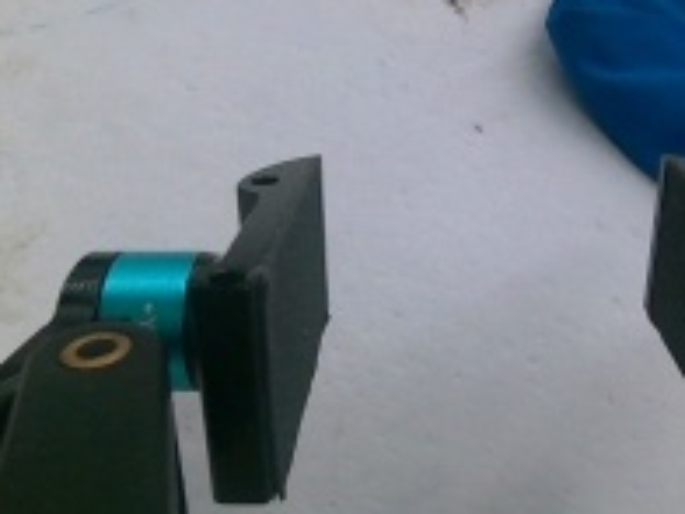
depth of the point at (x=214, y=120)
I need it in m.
0.165

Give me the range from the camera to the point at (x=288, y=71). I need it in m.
0.174

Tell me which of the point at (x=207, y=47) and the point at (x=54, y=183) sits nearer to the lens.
point at (x=54, y=183)

